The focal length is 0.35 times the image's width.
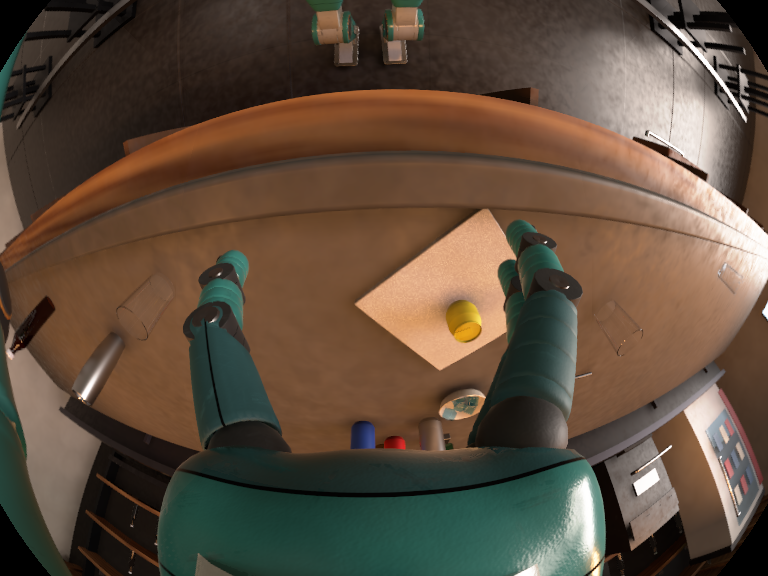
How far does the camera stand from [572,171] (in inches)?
9.41

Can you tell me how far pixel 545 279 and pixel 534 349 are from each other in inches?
1.25

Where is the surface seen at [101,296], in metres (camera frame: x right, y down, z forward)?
(-0.647, 0.019, 0.358)

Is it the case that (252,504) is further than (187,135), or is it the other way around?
(187,135)

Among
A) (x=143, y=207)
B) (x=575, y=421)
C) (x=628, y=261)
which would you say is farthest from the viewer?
(x=575, y=421)

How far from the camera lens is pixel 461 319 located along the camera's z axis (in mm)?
338

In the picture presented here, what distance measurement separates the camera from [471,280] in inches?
13.87

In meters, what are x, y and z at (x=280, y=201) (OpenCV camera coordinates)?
(-0.109, -0.091, 0.255)

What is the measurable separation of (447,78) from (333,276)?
1.085 m

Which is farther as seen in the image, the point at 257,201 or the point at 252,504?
the point at 257,201

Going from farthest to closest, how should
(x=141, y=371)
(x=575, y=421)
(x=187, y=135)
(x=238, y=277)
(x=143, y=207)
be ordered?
(x=575, y=421), (x=141, y=371), (x=187, y=135), (x=143, y=207), (x=238, y=277)

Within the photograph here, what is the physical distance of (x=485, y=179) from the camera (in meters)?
0.247

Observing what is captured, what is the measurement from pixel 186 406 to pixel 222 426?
34.81 inches

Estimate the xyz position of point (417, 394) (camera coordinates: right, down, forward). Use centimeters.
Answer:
(7.2, 22.8, 53.5)

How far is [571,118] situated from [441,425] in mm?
707

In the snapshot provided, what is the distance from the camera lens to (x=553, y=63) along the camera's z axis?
2.501ft

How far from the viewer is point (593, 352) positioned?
502mm

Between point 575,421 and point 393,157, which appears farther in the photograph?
point 575,421

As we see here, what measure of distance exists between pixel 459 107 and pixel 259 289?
0.390m

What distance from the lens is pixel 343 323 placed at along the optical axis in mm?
405

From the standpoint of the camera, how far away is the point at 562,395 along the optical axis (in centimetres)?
4.1

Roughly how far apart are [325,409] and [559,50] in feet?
5.770

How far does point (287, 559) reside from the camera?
17mm
